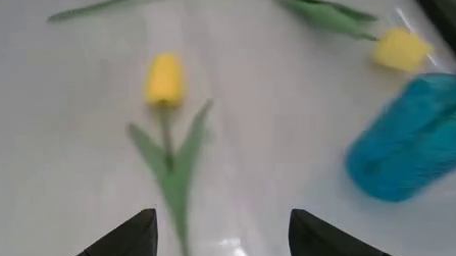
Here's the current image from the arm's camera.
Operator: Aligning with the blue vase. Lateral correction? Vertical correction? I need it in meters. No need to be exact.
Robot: Translate 0.14 meters to the right and 0.01 meters up.
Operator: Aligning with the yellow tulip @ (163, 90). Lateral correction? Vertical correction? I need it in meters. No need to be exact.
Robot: Translate 0.04 meters to the left and 0.02 meters up.
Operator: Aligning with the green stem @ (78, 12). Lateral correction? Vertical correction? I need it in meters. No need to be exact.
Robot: Translate 0.14 meters to the left and 0.09 meters up.
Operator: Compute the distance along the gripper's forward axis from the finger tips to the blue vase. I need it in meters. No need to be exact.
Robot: Something like 0.10 meters.
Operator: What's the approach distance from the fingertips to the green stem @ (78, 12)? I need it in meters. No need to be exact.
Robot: Looks like 0.29 meters.
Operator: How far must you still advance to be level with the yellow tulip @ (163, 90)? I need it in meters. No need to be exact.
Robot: Looks like 0.18 meters.
